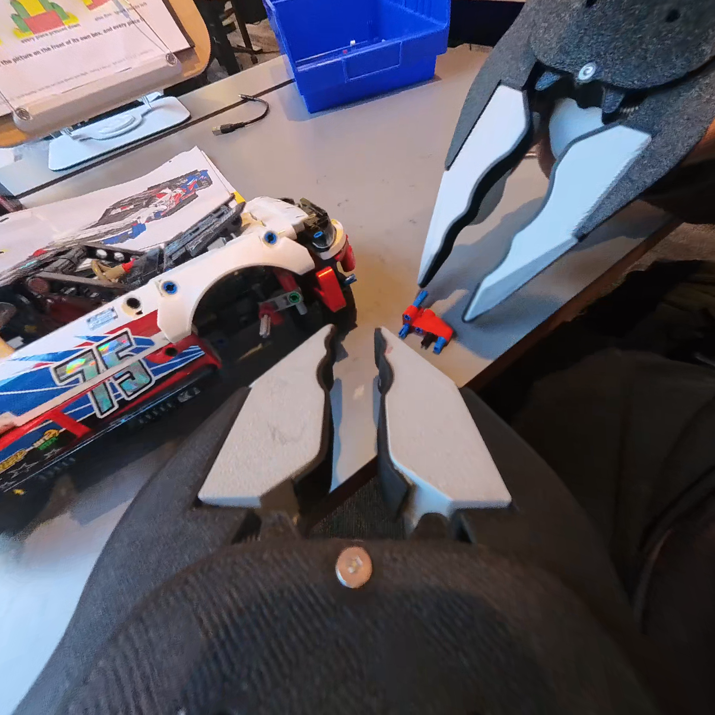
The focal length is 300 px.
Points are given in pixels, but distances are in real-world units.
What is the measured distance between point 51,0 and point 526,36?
558mm

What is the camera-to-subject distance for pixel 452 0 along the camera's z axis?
45.7 cm

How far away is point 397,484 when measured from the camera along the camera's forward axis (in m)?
0.071

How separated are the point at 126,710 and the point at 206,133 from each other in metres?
0.584

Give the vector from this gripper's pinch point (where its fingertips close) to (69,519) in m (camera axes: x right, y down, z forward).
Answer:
(-0.156, 0.103, 0.010)

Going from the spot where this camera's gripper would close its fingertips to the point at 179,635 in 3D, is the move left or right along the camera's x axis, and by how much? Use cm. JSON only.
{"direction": "left", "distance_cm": 2.5}

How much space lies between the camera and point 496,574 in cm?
4.9

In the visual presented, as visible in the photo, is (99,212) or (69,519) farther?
(99,212)

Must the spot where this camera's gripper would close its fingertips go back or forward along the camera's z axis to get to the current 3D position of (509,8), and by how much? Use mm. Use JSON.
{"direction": "forward", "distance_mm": 255}

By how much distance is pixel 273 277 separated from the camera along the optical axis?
0.151m

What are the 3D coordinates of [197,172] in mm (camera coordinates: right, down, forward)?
(-196, -227, 368)

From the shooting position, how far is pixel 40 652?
0.435 ft

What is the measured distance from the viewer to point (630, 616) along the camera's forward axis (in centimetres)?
4.8

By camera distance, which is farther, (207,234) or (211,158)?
(211,158)

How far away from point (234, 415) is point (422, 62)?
0.529 meters

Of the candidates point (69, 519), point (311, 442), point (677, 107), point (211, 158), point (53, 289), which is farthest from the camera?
point (211, 158)

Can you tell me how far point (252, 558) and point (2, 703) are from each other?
7.31 inches

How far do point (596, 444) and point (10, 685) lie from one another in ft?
1.180

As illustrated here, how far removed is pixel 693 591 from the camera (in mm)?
157

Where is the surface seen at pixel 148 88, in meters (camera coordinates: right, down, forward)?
(-0.286, -0.368, 0.411)

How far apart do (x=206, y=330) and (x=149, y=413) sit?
5.1 centimetres

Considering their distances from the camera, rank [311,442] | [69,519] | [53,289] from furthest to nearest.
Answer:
[69,519] > [53,289] > [311,442]

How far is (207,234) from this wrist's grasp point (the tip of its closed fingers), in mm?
90

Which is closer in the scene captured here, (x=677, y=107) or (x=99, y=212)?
(x=677, y=107)

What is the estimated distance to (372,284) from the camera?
225 mm

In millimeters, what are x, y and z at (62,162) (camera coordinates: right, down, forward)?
(-449, -296, 456)

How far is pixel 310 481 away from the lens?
0.070 metres
